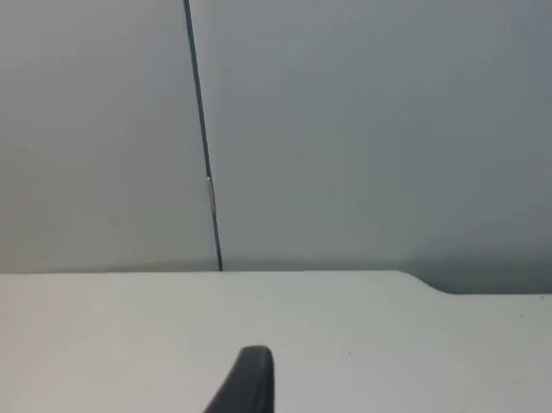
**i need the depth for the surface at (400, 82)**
0.473 m.

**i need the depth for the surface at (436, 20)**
0.431 m.

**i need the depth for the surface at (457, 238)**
0.626 m.

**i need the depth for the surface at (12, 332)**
0.611 m.

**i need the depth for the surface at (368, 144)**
0.524 m.

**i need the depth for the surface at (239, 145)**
0.526 m.

